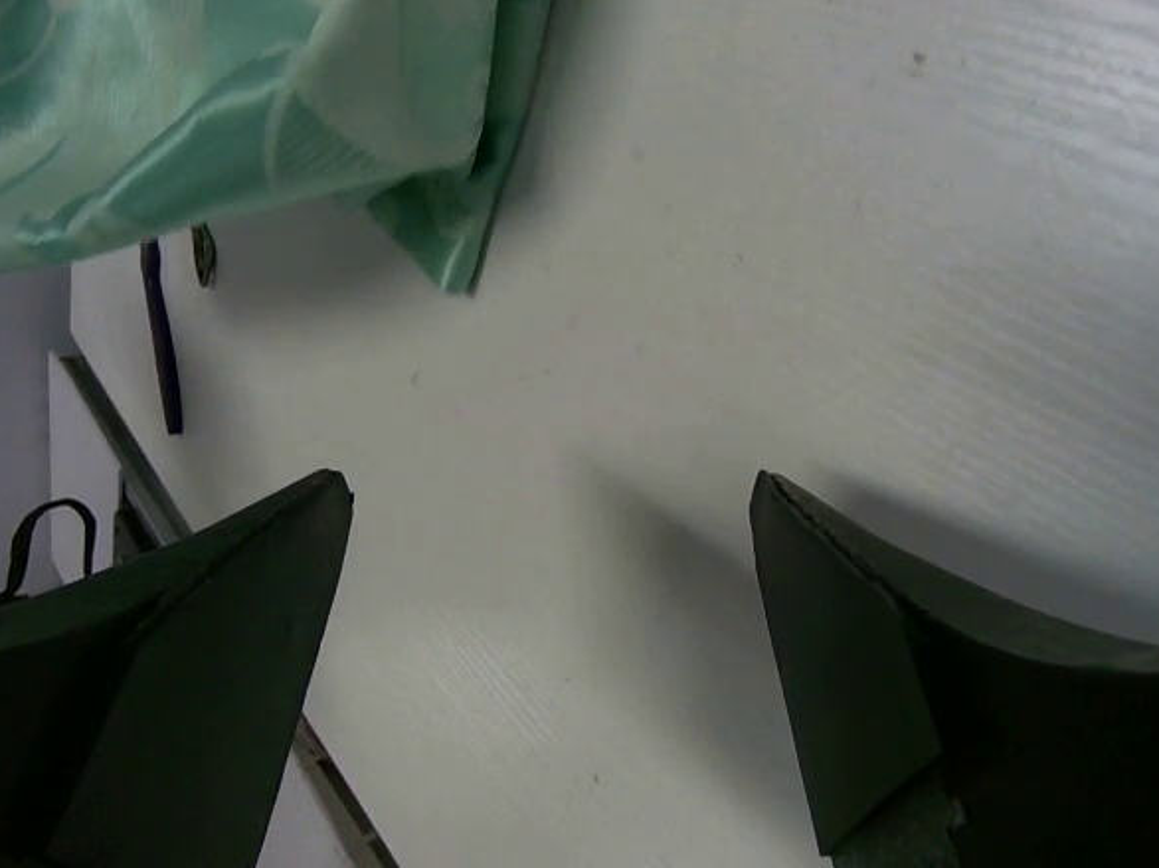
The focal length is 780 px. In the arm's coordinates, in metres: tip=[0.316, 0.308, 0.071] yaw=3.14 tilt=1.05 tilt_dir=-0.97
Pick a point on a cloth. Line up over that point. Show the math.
Cloth: at (246, 97)
Spot straight below the gripper: (718, 459)
Error right in the picture ≈ -0.073 m
Error up in the picture ≈ 0.083 m
Picture right, in the arm's axes = (cos(yaw), sin(yaw)) = (cos(3.14), sin(3.14)) = (-1.000, 0.002)
Picture up, in the arm's axes = (-sin(yaw), cos(yaw)) = (-0.002, -1.000)
Move = error right × picture right + error up × picture up = -0.073 × (-1.000, 0.002) + 0.083 × (-0.002, -1.000) = (0.073, -0.083) m
Goal = tip + move = (0.316, 0.308) + (0.073, -0.083) = (0.389, 0.225) m
Length of the move = √(0.073² + (-0.083)²) = 0.111 m
Lined up already (within 0.02 m)? 0.111 ≥ 0.02, so no
